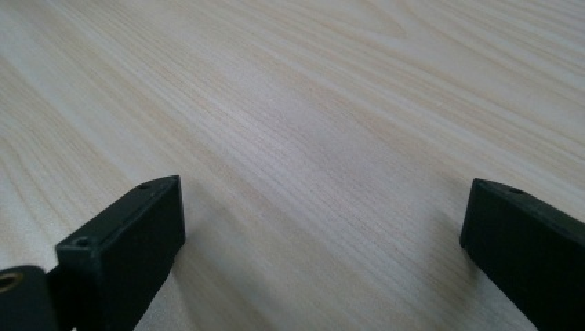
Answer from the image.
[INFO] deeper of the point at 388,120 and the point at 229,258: the point at 388,120
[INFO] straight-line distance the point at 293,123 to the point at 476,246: 7.5 centimeters
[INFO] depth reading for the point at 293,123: 12.1 centimeters
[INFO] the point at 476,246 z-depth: 8.1 centimeters
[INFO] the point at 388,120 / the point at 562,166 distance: 6.6 centimeters
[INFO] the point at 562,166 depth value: 11.2 centimeters
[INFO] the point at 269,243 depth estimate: 10.0 centimeters
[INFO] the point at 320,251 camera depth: 9.8 centimeters
